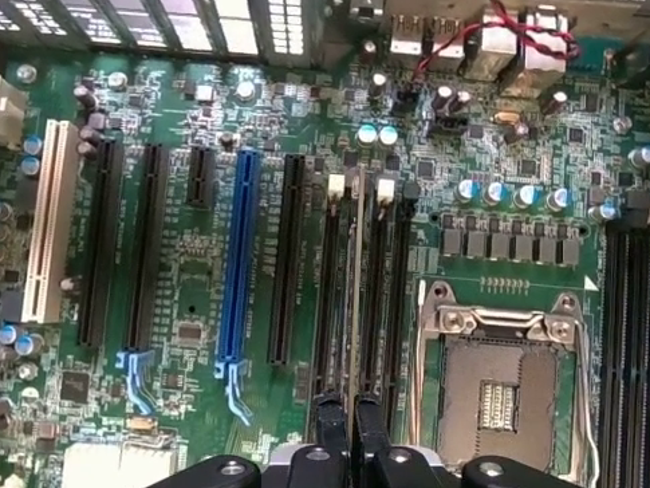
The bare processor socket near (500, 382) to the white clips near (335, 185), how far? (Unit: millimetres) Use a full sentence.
Between the bare processor socket near (500, 382) and the white clips near (335, 185), the distance is 110 mm.
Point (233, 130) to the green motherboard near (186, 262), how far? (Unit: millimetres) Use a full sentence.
Between point (233, 130) and the green motherboard near (186, 262), the distance is 62 mm.
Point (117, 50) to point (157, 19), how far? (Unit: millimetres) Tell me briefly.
Between point (117, 50) and point (157, 19), the distance is 39 mm.
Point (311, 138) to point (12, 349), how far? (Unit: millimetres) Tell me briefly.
Between point (311, 138) and point (12, 349), the distance is 158 mm.
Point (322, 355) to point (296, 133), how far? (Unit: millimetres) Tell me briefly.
Between point (322, 355) and point (296, 133), the distance is 99 mm.
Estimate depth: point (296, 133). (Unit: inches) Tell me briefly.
The distance from the camera to point (296, 133) is 9.4 in.
